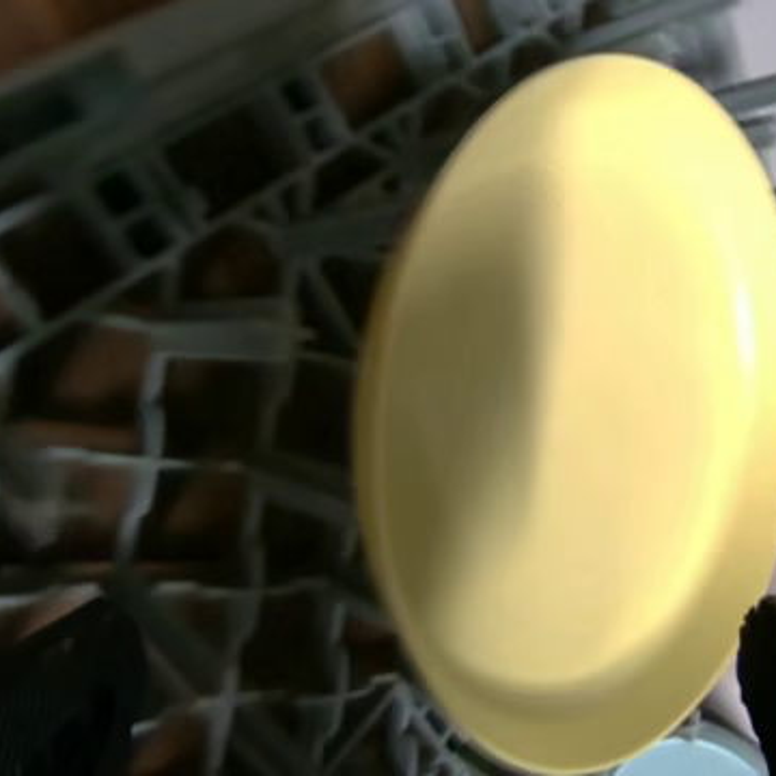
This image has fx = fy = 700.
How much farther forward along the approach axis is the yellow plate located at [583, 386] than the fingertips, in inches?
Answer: Looking down the gripper's axis, the fingertips are behind the yellow plate by 4.5 inches.
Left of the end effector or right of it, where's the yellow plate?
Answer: Horizontally, the yellow plate is offset from the gripper to the right.
